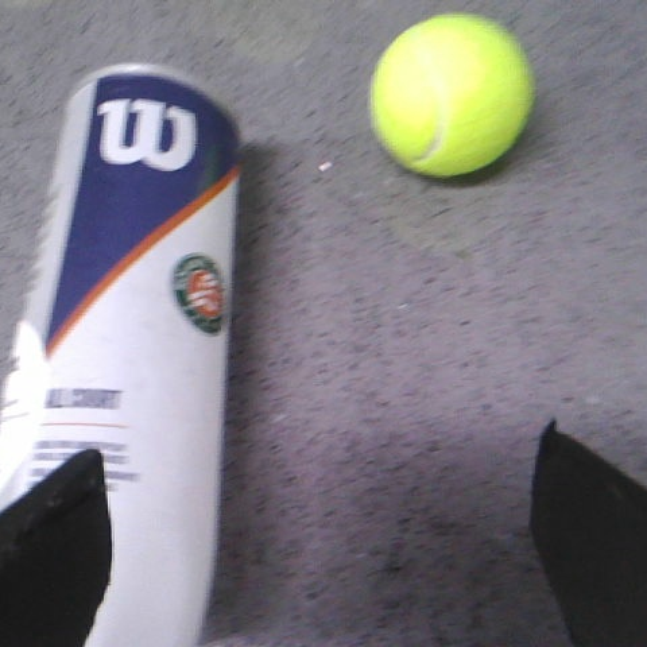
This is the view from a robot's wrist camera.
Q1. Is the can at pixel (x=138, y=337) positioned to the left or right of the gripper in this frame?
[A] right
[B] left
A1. [B] left

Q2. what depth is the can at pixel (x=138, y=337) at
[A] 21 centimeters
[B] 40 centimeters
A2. [A] 21 centimeters

